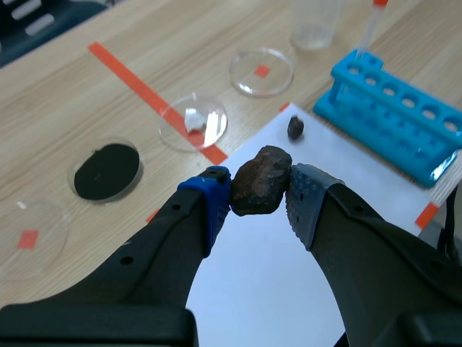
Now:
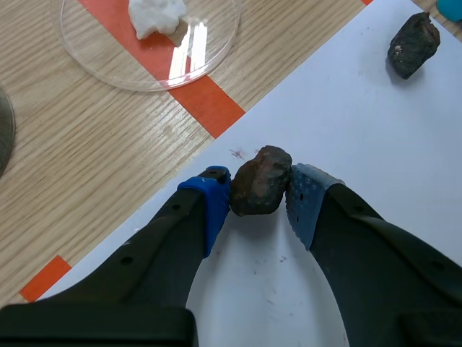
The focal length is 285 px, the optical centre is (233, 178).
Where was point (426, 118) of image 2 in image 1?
[304, 156]
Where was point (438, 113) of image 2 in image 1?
[310, 154]
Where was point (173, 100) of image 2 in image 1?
[201, 154]
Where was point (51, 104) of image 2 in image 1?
[155, 157]
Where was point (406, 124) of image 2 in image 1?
[295, 159]
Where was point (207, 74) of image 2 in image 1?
[214, 144]
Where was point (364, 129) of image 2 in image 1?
hidden
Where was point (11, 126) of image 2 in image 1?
[141, 165]
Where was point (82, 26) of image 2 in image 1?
[167, 129]
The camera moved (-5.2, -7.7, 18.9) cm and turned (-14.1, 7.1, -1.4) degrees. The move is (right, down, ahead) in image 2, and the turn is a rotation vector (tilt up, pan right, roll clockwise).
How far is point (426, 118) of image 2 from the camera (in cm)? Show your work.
Match in image 1: (304, 156)
Lens distortion: small
Without the rotation = (304, 156) rotated by (14.1, -7.1, 1.4) degrees = (271, 85)
Parallax in x = 271 - 426 = -155 px
Pixels from centre = 271 - 233 = 38 px
Depth = (focal length · move right - pixels from centre · move ahead) / parallax = (285 · (-5.2) - 38 · 18.9) / (-155) = (-1482 - 718.2) / (-155) = -2200.2 / (-155) = 14.2 cm
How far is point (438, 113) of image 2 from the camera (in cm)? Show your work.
Match in image 1: (310, 154)
Lens distortion: small
Without the rotation = (310, 154) rotated by (14.1, -7.1, 1.4) degrees = (277, 83)
Parallax in x = 277 - 438 = -161 px
Pixels from centre = 277 - 233 = 44 px
Depth = (focal length · move right - pixels from centre · move ahead) / parallax = (285 · (-5.2) - 44 · 18.9) / (-161) = (-1482 - 831.6) / (-161) = -2313.6 / (-161) = 14.4 cm
